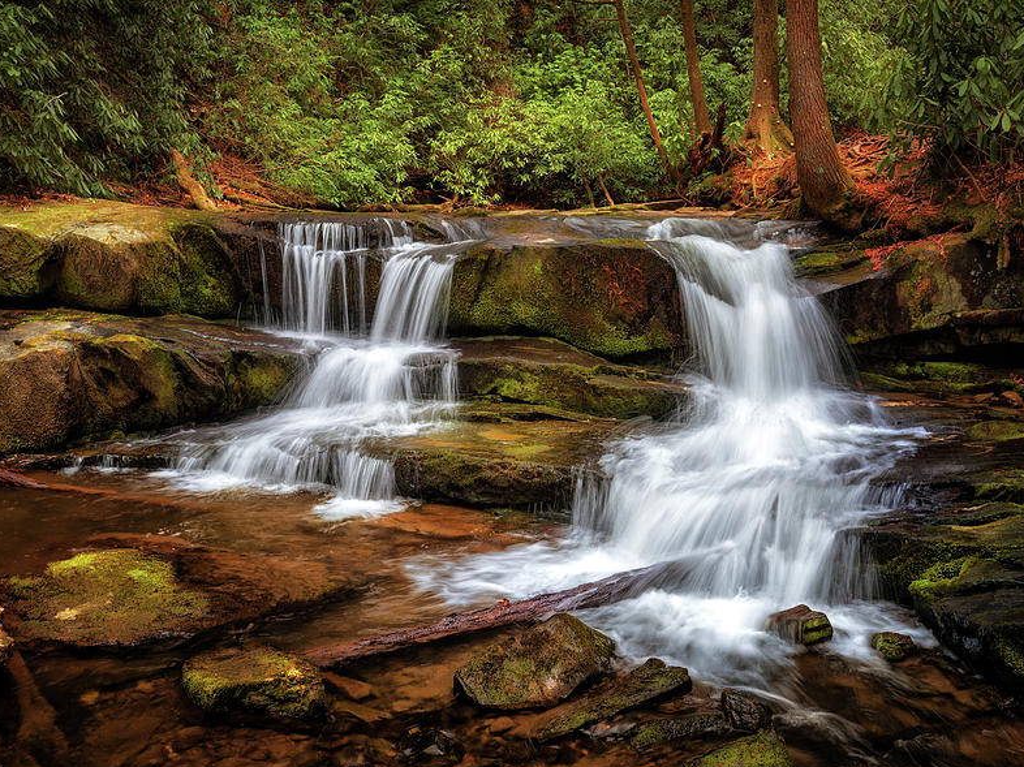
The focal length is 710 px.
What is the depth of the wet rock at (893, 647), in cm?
376.4
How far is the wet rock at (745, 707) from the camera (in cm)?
319.3
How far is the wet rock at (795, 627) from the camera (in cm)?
401.6
